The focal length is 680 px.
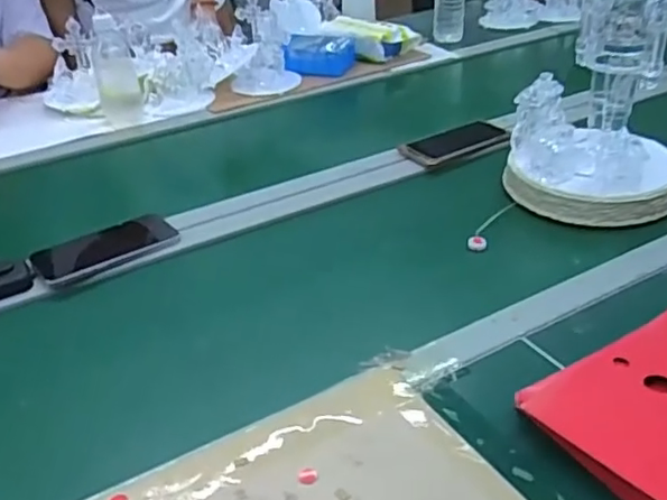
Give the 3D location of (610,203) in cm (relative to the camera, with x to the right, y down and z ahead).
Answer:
(32.4, -5.5, 78.7)

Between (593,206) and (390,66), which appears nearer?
(593,206)

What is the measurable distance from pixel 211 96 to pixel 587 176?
2.347ft

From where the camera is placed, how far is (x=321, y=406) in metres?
0.566

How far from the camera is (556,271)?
73.6 cm

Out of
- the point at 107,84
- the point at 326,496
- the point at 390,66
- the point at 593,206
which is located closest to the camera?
the point at 326,496

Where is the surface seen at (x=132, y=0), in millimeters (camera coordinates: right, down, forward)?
(-419, -521, 1425)

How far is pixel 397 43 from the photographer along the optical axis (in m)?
1.407

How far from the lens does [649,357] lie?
0.575 metres

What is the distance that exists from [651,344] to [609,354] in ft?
0.126

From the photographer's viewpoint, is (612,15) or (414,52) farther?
(414,52)

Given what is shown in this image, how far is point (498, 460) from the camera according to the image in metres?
0.510

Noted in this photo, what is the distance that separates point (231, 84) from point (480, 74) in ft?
2.041

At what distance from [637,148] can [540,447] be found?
42.1cm

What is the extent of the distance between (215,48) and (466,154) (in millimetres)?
558

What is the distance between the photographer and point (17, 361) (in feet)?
2.247

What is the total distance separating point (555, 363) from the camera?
0.597 metres

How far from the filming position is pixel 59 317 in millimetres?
719

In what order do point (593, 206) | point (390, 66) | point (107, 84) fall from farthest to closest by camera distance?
point (390, 66) > point (107, 84) > point (593, 206)

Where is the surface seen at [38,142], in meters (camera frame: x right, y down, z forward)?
(-0.481, -0.175, 1.116)

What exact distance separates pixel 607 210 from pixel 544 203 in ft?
0.235

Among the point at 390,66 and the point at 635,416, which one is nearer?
the point at 635,416

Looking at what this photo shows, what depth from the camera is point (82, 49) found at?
1250 millimetres
